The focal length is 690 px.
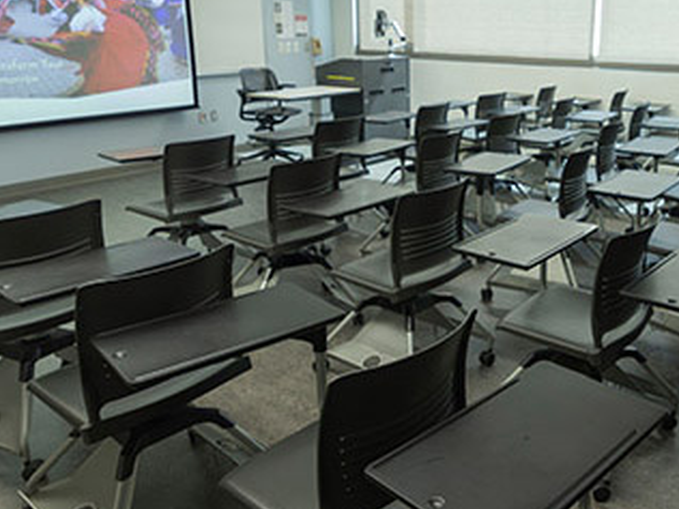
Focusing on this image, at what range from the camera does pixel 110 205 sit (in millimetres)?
7259

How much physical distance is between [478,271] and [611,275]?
231 cm

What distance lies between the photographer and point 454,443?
1556 millimetres

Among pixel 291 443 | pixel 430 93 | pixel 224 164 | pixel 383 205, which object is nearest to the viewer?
pixel 291 443

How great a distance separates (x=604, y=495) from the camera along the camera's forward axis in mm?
2408

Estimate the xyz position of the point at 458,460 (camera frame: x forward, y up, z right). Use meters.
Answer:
(1.49, -0.45, 0.27)

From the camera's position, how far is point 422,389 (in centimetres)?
173

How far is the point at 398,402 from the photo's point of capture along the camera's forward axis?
65.9 inches

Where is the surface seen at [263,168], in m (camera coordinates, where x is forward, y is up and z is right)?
(5.00, 0.59, -0.48)

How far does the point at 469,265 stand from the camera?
11.7 feet

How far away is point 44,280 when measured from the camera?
2793 mm

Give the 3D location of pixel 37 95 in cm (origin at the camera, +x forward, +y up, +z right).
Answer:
(790, 161, -297)

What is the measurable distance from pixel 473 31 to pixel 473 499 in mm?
9341

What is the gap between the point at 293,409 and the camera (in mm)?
3258

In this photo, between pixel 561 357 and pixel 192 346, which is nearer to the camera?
pixel 192 346

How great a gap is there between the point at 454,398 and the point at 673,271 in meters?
1.39

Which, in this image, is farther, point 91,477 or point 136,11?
point 136,11

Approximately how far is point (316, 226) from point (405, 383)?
8.65 feet

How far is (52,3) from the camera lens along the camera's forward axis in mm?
7888

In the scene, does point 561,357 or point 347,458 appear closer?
point 347,458

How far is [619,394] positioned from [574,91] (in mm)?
7869

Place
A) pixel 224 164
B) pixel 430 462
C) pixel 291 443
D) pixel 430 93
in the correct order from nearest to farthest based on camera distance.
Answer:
pixel 430 462 < pixel 291 443 < pixel 224 164 < pixel 430 93

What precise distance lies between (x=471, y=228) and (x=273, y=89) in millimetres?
5033
